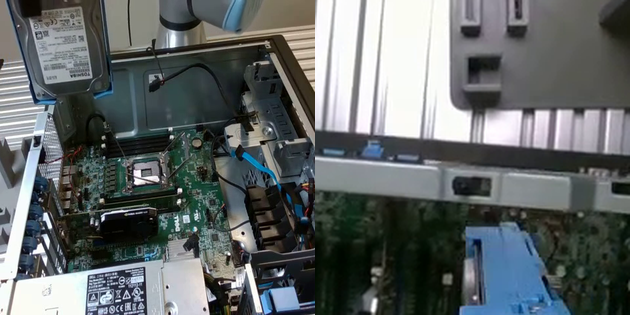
Can you tell how far point <346, 247> is from the camera, in millimeters? No need to be exact. -> approximately 453 mm
How far is point <516, 210> to point <353, 288>, in millimeters? No need to be exact. -> approximately 136 mm
How far apart, point to point, are point <329, 271> and point <429, 216>, in millimeters? No need to be exact. -> approximately 86 mm
the depth at point <364, 52>, in millimeters? No need to be exact. -> approximately 471 mm
i need the depth for point <353, 288>
In millimeters, please. No need to be exact. -> approximately 454 mm
Estimate the real-world distance between point <346, 247> and point <509, 8>. In millimeters, please. No need to be exact. -> approximately 217 mm
Check: point <429, 216> nearer than 1100 mm to camera? -> yes
